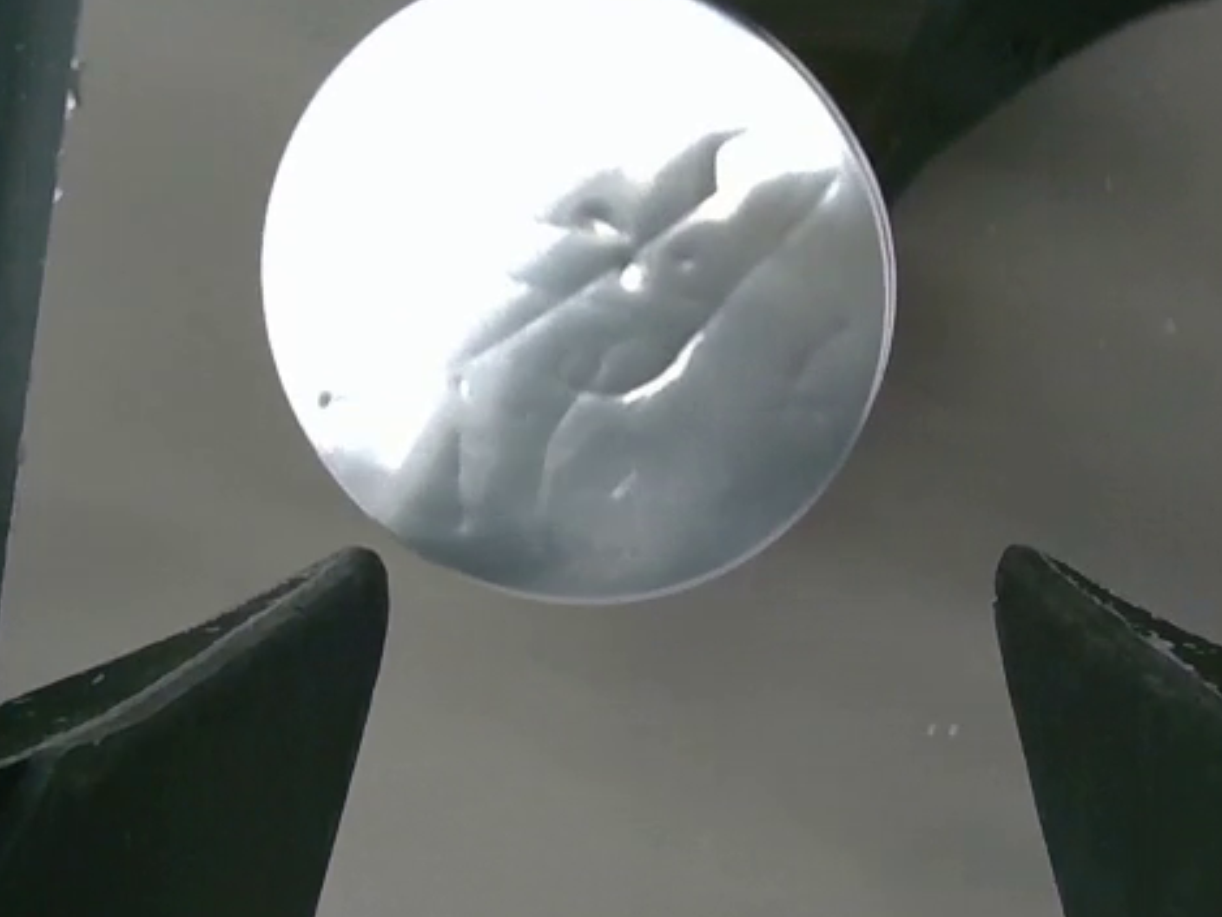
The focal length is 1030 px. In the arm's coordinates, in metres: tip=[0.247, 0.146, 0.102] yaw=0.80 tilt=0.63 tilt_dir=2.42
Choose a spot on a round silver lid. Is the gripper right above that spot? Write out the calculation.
Round silver lid: at (577, 248)
Going straight down, the gripper lands at: (688, 579)
Error right in the picture ≈ -0.013 m
Error up in the picture ≈ 0.047 m
Picture right, in the arm's axes = (cos(yaw), sin(yaw)) = (cos(0.80), sin(0.80)) = (0.697, 0.717)
Picture up, in the arm's axes = (-sin(yaw), cos(yaw)) = (-0.717, 0.697)
Move = error right × picture right + error up × picture up = -0.013 × (0.697, 0.717) + 0.047 × (-0.717, 0.697) = (-0.043, 0.023) m
New position = tip + move = (0.247, 0.146) + (-0.043, 0.023) = (0.204, 0.169) m
Length of the move = √((-0.043)² + 0.023²) = 0.049 m
Lined up (within 0.02 m)? 0.049 ≥ 0.02, so no
